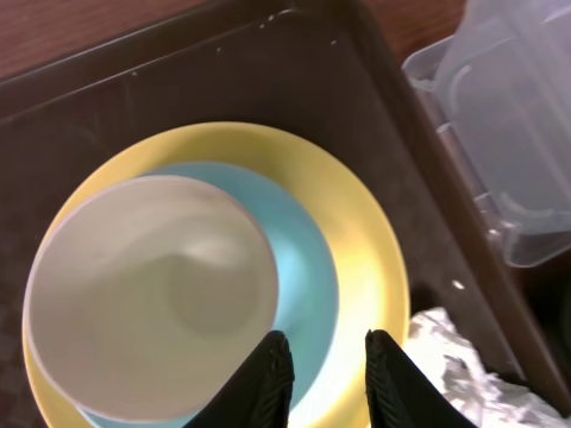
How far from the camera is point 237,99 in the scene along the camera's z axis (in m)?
0.228

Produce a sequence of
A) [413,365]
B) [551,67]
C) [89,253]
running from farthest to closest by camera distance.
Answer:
[89,253], [551,67], [413,365]

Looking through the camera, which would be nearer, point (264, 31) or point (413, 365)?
point (413, 365)

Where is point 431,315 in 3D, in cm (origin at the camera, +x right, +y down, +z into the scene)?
(7.1, 4.9, 18.1)

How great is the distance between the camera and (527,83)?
0.137m

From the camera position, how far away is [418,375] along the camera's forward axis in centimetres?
6.7

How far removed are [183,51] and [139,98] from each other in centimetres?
3.8

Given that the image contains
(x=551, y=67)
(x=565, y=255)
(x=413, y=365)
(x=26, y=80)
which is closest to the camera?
(x=413, y=365)

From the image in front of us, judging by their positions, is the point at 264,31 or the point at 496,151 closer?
the point at 496,151

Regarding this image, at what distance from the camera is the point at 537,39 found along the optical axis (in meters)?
0.123

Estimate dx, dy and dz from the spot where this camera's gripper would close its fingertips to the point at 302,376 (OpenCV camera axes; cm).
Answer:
(-0.1, 3.0, 5.8)

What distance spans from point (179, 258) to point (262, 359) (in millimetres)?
111

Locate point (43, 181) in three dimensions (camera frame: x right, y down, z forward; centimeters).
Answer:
(-13.2, -1.8, 22.5)

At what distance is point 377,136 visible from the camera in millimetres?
221

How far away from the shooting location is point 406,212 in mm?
212

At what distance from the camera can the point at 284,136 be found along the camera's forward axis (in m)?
0.204

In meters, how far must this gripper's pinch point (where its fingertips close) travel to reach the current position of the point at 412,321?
0.106

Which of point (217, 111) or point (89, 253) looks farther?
point (217, 111)

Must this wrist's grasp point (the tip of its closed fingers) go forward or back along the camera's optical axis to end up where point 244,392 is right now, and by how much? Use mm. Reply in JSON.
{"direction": "back", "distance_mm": 30}

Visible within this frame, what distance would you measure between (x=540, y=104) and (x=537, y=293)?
109mm

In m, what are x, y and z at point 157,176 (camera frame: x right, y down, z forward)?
(-0.050, -0.015, 0.160)

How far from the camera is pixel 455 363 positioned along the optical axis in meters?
0.174

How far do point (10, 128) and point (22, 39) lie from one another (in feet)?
0.194

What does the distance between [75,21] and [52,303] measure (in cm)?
17.7

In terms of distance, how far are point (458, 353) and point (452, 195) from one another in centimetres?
8.4

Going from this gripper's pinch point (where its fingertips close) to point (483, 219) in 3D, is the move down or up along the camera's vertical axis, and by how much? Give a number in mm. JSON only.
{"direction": "up", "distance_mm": 31}

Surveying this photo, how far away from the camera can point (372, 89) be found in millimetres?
226
